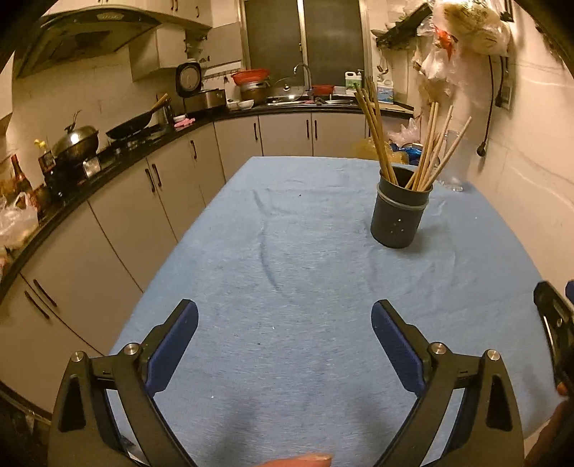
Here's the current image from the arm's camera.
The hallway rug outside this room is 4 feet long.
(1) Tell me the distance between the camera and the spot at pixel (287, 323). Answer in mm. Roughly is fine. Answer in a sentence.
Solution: The depth is 229 mm.
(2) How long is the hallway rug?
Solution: 4 feet
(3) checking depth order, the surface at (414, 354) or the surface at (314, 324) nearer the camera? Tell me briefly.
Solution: the surface at (414, 354)
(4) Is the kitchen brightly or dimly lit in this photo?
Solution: The kitchen is brightly lit.
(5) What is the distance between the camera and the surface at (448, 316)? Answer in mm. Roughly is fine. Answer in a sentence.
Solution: I'd estimate 205 mm.
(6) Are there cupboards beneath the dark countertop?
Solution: Yes, there are.
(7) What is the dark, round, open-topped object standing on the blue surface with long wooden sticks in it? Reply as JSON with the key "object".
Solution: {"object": "cylindrical container"}
